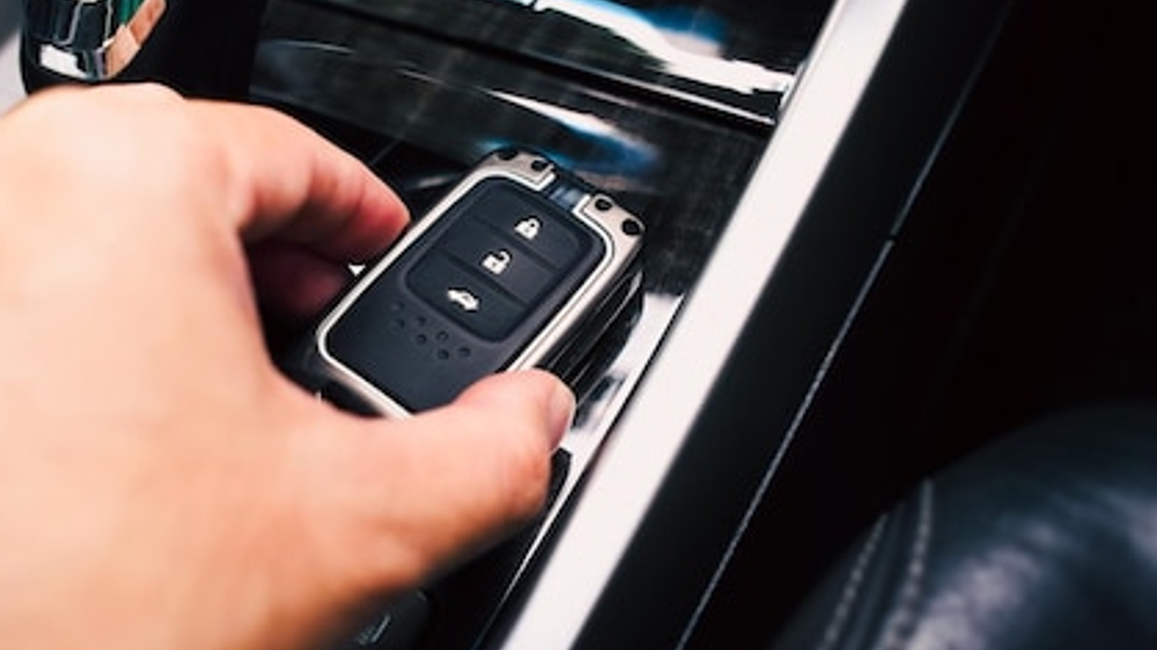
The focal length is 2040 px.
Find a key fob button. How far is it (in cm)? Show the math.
Pixel: (532, 228)
Edge pixels: (480, 197), (585, 255)
Size in the image = √((585 − 480)² + (255 − 197)²) = 120 px
True size ≈ 2.4 cm
Distance from the camera = focal length × true size / size in the image = 2040 × 2.4 / 120 = 40.8 cm
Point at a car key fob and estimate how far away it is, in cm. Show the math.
Pixel: (477, 291)
Edge pixels: (305, 385), (624, 208)
Size in the image = √((624 − 305)² + (385 − 208)²) = 365 px
True size ≈ 7.0 cm
Distance from the camera = focal length × true size / size in the image = 2040 × 7.0 / 365 = 39.1 cm
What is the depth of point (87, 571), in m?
0.30
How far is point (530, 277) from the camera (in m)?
0.40
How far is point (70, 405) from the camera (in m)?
0.31
